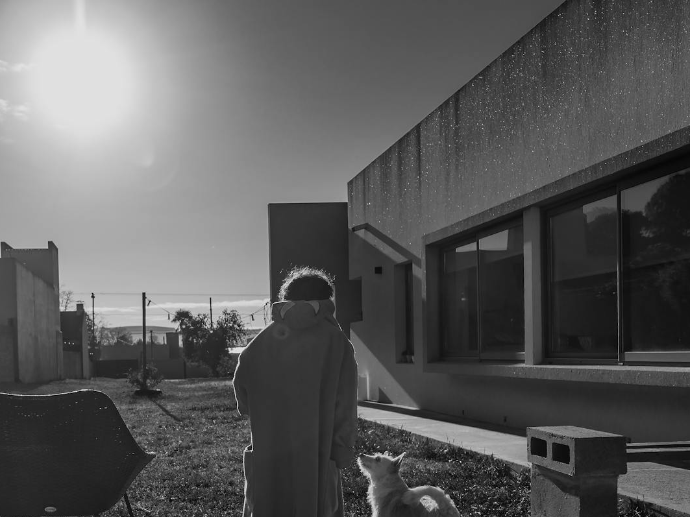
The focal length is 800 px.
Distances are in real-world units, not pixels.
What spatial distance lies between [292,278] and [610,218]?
18.7 ft

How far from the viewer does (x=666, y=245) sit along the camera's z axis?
7.76 metres

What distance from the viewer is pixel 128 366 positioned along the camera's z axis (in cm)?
5552

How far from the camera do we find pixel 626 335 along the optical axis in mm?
8388

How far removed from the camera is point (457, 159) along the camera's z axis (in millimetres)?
12793

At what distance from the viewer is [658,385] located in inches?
292

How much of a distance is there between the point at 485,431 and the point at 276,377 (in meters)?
7.49

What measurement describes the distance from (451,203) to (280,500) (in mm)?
9731

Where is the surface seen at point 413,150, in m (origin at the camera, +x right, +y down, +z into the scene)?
(1.23, -2.00, 14.87)

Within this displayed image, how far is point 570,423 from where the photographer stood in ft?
31.8

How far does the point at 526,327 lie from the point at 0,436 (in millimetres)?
7810

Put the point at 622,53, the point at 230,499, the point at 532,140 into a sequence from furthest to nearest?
the point at 532,140 → the point at 622,53 → the point at 230,499

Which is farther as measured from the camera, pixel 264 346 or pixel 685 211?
pixel 685 211

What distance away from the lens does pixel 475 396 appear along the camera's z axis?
12639mm

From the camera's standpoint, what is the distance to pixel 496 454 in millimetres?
8116

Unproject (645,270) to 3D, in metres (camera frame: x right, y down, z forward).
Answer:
(2.92, 0.11, 8.13)

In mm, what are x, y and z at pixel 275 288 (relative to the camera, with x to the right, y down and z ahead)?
(-1999, 870, 22586)

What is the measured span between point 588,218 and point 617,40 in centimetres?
194

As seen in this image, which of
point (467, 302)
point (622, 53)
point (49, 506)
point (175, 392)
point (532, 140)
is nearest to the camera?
point (49, 506)

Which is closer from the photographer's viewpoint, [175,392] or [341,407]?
[341,407]

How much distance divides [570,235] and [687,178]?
2210 mm

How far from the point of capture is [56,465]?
3425mm

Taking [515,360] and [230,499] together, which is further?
[515,360]
